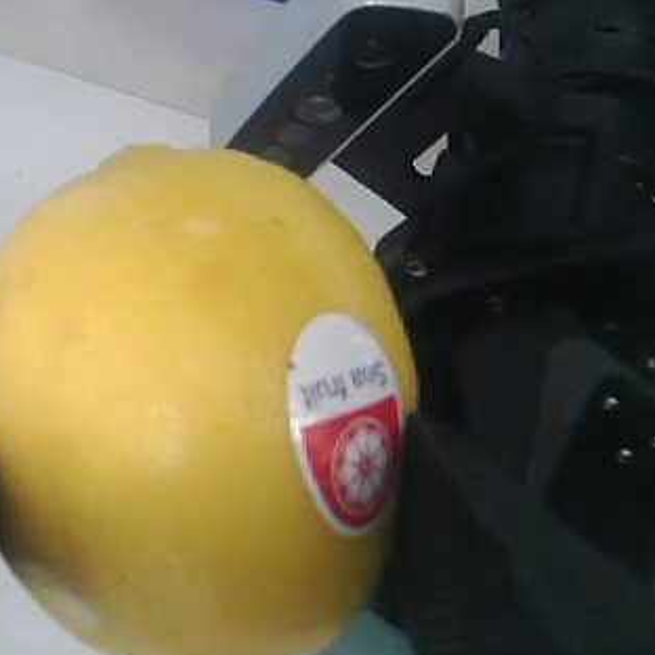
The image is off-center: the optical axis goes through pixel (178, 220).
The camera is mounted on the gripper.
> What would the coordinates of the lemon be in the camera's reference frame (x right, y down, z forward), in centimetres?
(0.1, 1.5, 10.2)
